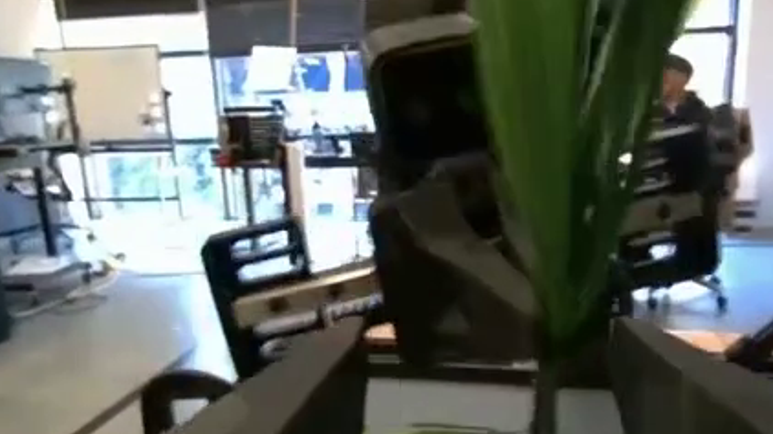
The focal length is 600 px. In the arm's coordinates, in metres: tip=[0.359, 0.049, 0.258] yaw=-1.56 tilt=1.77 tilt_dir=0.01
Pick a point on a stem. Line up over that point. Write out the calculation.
Stem: at (548, 220)
Going straight down, the gripper lands at: (489, 347)
Gap right in the picture: about 0.013 m
Gap up in the picture: about 0.011 m
Picture right, in the arm's axes = (cos(yaw), sin(yaw)) = (cos(-1.56), sin(-1.56)) = (0.011, -1.000)
Picture up, in the arm's axes = (-sin(yaw), cos(yaw)) = (1.000, 0.011)
Move = gap right * picture right + gap up * picture up = 0.013 * (0.011, -1.000) + 0.011 * (1.000, 0.011) = (0.011, -0.013) m
Goal = tip + move = (0.359, 0.049) + (0.011, -0.013) = (0.370, 0.036) m
Length of the move = sqrt(0.011^2 + (-0.013)^2) = 0.017 m
Lined up already (within 0.02 m)? 0.017 < 0.02, so yes
